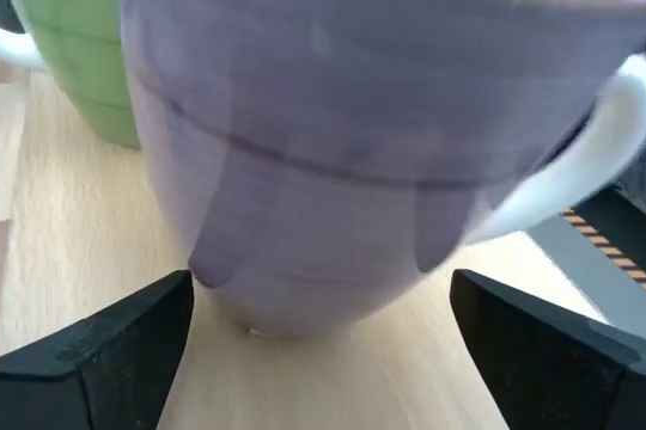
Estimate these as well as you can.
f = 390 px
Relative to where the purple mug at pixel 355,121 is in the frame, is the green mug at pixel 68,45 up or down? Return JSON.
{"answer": "up"}
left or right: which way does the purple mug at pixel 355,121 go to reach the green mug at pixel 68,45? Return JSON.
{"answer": "left"}
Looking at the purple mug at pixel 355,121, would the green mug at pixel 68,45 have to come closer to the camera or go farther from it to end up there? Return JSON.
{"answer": "closer"}
